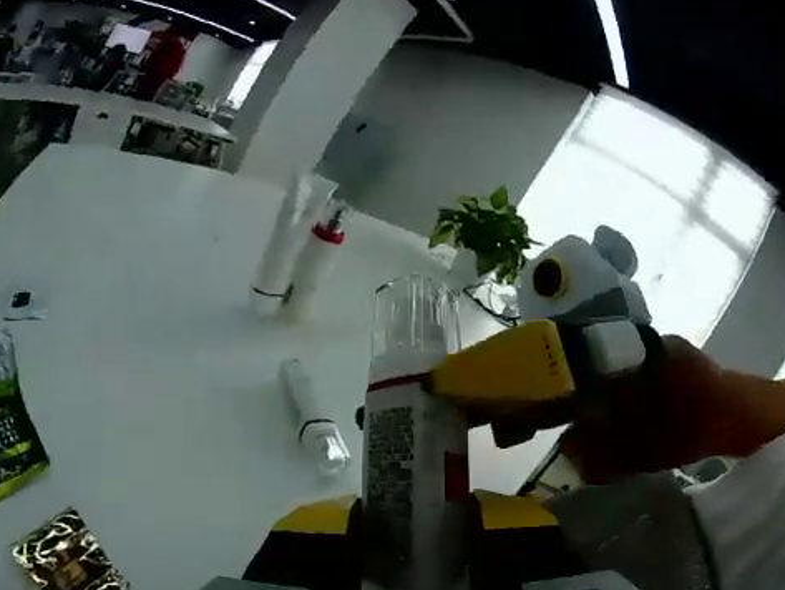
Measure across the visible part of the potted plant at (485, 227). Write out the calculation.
Real span ≈ 29.8 cm
Edges: (453, 208), (525, 250)
Apparent span = √((525 - 453)² + (250 - 208)²) = 83 px
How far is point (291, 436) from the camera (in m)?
0.285
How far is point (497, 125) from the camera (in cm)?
249.0
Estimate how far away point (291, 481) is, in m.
0.245
